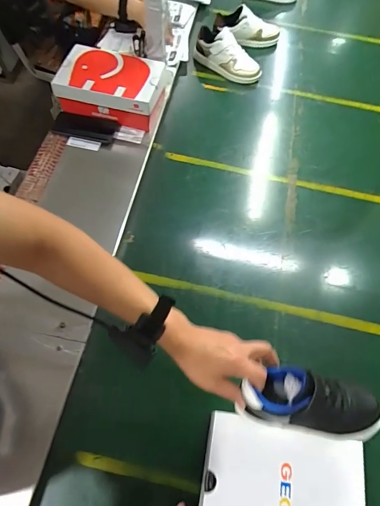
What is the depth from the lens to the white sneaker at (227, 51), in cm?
99.5
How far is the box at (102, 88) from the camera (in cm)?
88.0
